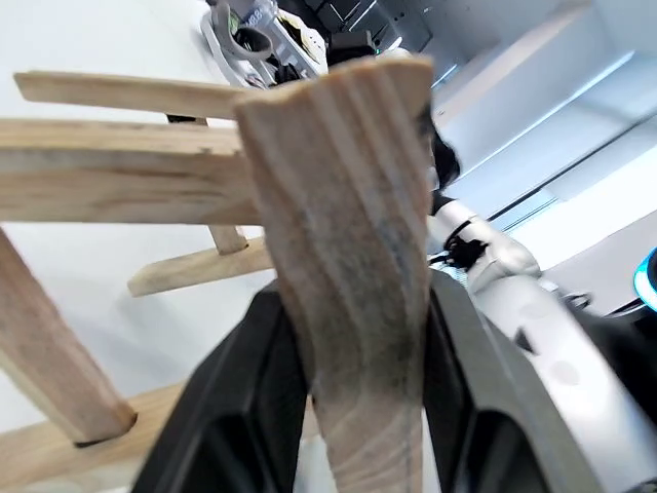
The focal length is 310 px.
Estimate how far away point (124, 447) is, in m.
0.106
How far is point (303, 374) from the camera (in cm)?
7.6
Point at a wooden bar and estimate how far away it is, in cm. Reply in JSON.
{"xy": [339, 175], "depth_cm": 6.1}
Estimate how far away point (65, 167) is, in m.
0.066
